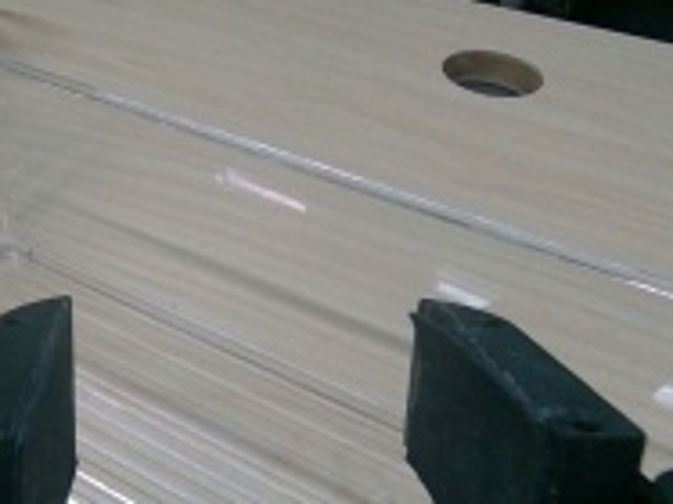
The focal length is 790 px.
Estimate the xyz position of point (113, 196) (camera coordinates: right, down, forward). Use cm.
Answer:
(-9.1, -2.3, 31.2)

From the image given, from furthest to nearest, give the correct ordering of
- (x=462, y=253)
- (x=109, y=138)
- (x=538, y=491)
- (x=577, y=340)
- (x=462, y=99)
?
(x=462, y=99) > (x=109, y=138) > (x=462, y=253) > (x=577, y=340) > (x=538, y=491)

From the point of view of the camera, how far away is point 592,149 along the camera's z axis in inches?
14.96

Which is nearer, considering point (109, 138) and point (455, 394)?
point (455, 394)

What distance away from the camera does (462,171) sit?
0.355m

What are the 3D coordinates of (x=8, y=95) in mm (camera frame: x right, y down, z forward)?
(-157, -77, 361)

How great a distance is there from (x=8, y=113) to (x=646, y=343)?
0.279 m

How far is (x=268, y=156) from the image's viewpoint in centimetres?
34.6

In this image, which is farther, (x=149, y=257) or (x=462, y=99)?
(x=462, y=99)

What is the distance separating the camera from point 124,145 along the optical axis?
34.0 cm

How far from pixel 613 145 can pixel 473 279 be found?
124mm

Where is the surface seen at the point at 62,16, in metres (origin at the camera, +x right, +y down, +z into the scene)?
(-0.154, -0.135, 0.432)

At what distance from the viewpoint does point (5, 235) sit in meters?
0.283

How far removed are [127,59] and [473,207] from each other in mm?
192

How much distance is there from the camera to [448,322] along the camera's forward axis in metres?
0.099

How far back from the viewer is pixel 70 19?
42.7 centimetres

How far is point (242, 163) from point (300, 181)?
2.7 cm

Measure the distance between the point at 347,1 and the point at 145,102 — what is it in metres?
0.163

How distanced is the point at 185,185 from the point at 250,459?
13.7 cm

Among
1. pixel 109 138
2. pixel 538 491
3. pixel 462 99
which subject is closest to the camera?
pixel 538 491

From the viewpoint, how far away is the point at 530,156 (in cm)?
36.9

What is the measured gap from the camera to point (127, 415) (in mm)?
230

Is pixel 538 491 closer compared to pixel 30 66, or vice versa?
pixel 538 491
